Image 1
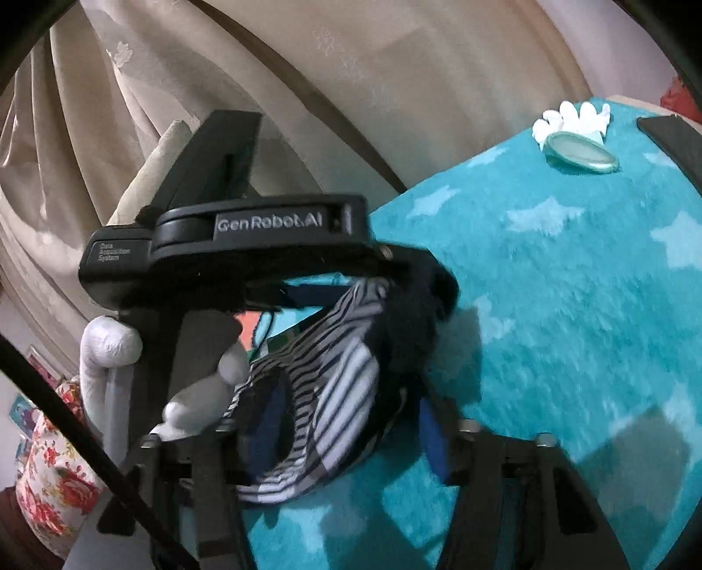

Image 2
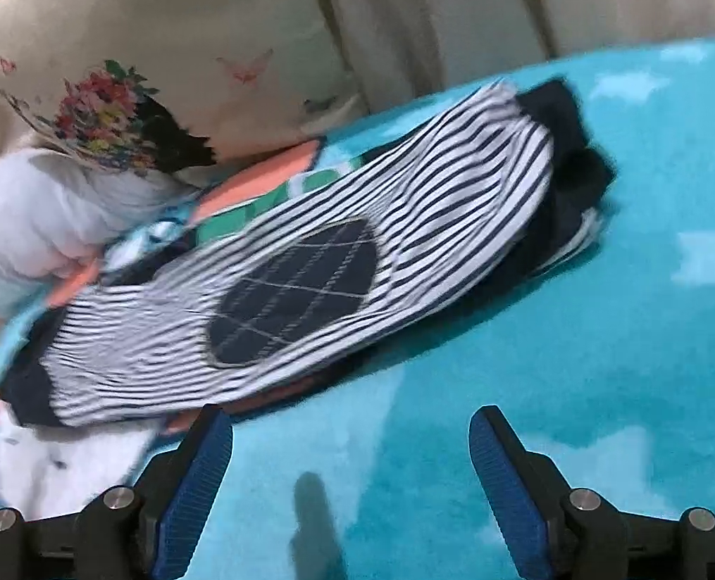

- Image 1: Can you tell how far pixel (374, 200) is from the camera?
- Roughly 31.9 centimeters.
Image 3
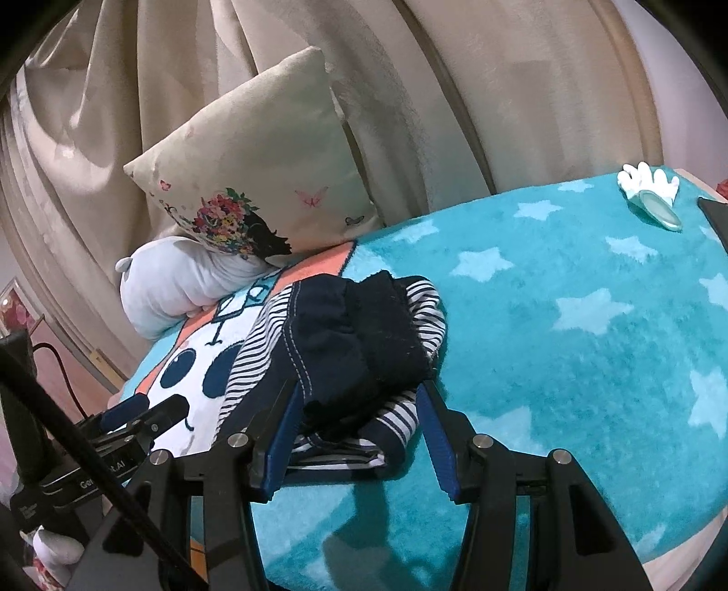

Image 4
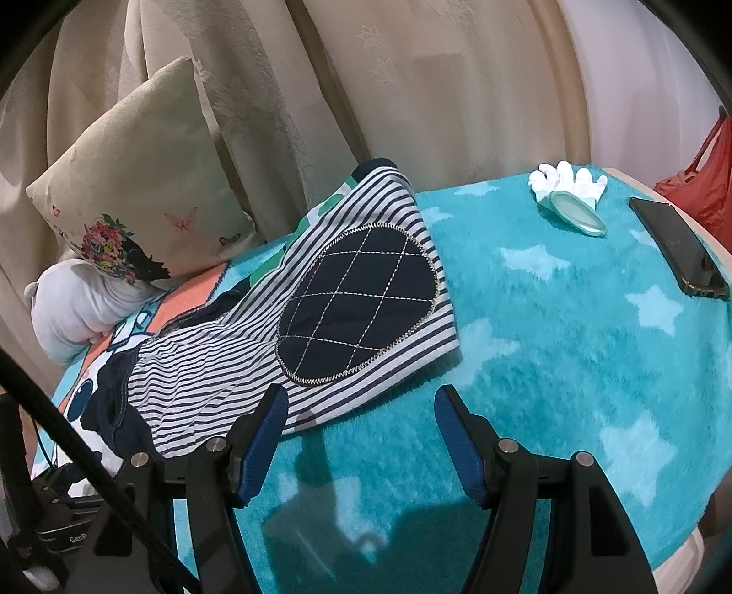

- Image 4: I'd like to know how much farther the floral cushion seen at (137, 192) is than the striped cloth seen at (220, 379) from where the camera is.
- 3.3 centimeters, approximately.
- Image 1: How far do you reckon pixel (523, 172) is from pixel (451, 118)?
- It's about 11.5 centimeters.
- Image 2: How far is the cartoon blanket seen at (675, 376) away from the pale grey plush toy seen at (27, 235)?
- Approximately 59.9 centimeters.
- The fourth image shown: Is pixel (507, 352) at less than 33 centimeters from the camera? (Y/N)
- Y
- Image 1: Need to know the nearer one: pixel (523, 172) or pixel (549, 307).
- Pixel (549, 307) is closest.
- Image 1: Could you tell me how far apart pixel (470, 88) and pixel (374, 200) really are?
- I'd say 19.0 centimeters.
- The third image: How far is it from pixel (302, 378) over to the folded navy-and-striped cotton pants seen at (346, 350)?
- roughly 2.9 centimeters
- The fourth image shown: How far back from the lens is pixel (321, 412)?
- About 15.7 centimeters from the camera.
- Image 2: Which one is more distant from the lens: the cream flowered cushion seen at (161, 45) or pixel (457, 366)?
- The more distant is the cream flowered cushion seen at (161, 45).
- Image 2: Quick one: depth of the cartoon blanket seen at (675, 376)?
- The cartoon blanket seen at (675, 376) sits about 12.3 centimeters away.
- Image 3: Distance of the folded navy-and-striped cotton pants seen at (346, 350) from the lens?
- 15.4 centimeters.
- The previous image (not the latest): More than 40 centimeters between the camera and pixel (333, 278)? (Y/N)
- N
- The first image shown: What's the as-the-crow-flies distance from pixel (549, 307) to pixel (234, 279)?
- 13.9 centimeters
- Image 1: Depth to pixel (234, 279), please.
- That's 8.0 centimeters.
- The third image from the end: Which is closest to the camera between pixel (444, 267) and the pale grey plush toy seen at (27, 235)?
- It looks like pixel (444, 267) is nearer.
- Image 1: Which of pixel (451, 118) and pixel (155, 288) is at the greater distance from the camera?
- pixel (451, 118)
